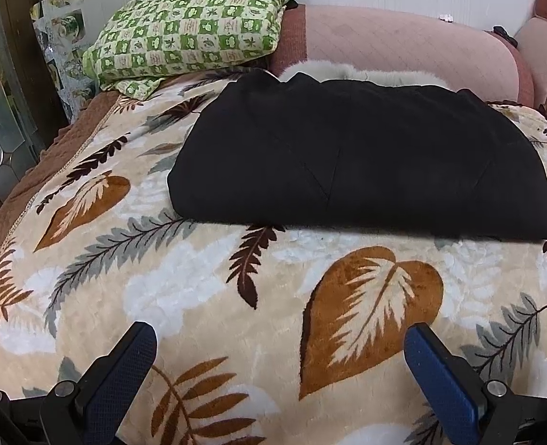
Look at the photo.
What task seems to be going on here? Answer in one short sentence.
The gripper seems to be about to handle or fold a black piece of fabric.
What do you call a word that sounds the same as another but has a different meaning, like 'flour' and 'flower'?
A homophone.
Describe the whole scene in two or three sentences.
A black piece of fabric lies across a cream blanket printed with brown and grey leaves. Behind it are a patterned pillow, something white and fluffy, and a pinkish padded surface. Two dark gripper fingers reach in from the bottom corners.
What's the camera depth reading for point (457, 52)? In mm, please. Answer in JSON.
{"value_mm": 572}
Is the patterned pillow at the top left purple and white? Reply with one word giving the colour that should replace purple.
Green.
Of the two, the leaf-print blanket at (196, 284) and point (168, 222), which one is farther back? Answer in JSON.
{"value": "point (168, 222)"}
Given 400 millimeters, is point (508, 159) nearer the camera than that? Answer in JSON.
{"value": true}
